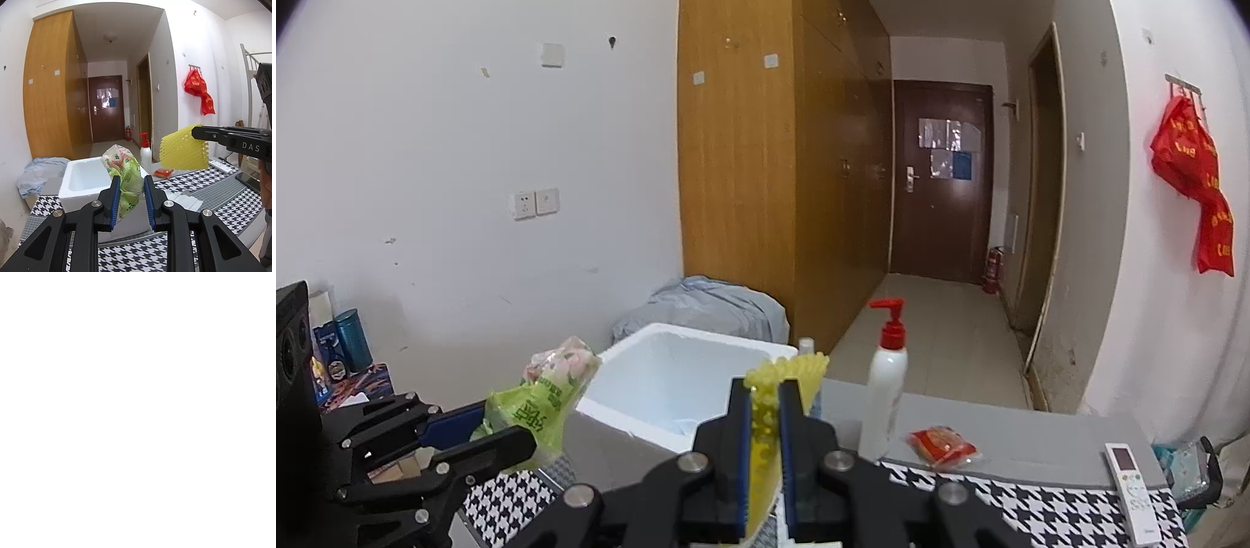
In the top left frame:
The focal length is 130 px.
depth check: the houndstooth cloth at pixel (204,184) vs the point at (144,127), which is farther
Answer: I think the point at (144,127).
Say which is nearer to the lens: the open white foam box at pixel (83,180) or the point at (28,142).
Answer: The open white foam box at pixel (83,180) is closest.
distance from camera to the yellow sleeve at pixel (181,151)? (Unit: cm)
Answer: I'd say 19.9 centimetres.
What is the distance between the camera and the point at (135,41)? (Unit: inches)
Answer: Maybe 90.9 inches.
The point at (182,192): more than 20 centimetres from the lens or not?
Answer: Yes
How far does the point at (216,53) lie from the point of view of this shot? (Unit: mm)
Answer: The depth is 1440 millimetres.
